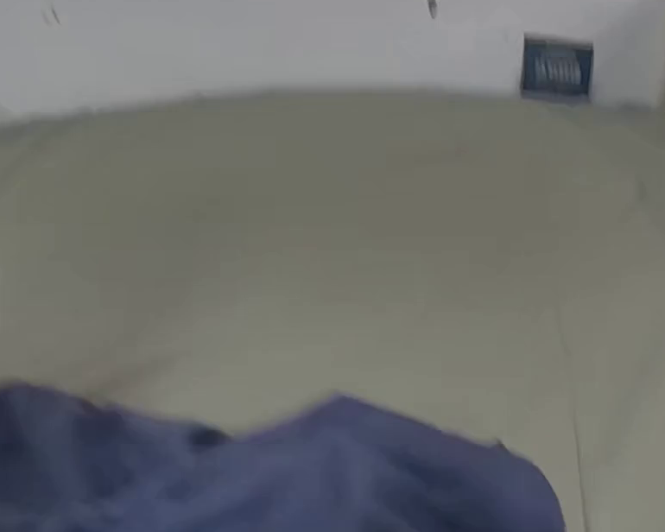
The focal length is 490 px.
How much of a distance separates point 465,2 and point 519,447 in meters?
1.054

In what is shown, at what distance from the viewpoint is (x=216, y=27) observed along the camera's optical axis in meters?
1.097

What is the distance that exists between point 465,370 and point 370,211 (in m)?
0.247

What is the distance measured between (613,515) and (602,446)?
0.051 meters

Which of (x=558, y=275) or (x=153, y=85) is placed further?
(x=153, y=85)

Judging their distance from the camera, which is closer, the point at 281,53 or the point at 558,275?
the point at 558,275

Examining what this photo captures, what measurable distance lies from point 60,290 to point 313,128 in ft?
1.625

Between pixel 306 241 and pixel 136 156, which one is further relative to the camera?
pixel 136 156

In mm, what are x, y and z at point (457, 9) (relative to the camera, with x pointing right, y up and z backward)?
(278, 605, -1029)

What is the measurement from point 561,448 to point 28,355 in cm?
43.8

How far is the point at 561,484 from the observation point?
25.7cm

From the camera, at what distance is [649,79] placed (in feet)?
3.323

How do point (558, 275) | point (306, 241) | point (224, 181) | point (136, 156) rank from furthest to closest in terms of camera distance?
point (136, 156), point (224, 181), point (306, 241), point (558, 275)

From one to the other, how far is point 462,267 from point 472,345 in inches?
4.01

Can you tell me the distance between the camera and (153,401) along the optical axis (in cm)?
33.4

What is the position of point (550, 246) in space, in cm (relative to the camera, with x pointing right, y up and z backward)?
(21.8, 2.4, -46.2)

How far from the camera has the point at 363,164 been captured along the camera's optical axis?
2.137 ft

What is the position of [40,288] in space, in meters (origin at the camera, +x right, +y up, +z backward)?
(-0.312, -0.015, -0.467)

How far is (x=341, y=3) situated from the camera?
3.441 feet

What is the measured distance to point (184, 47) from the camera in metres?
1.128

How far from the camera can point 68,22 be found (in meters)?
1.105

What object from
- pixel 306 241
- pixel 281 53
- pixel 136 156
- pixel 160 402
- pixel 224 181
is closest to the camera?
pixel 160 402

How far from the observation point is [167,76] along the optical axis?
1.171 meters
